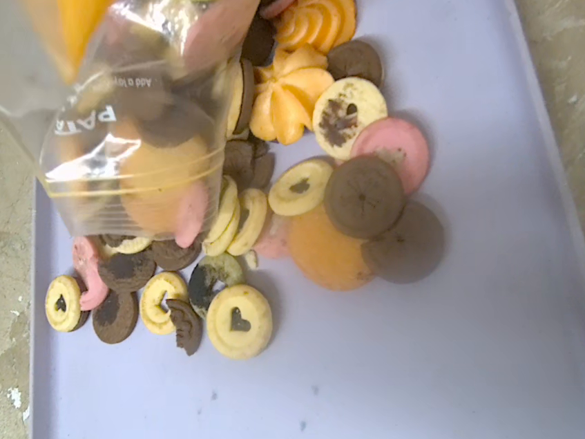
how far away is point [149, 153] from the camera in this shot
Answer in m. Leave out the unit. 0.16
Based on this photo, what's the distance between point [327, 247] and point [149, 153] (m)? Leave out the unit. 0.08
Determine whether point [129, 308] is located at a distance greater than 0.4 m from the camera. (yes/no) No
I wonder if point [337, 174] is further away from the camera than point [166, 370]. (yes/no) No
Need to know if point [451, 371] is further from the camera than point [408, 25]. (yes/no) No
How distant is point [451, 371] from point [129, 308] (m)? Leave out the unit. 0.16
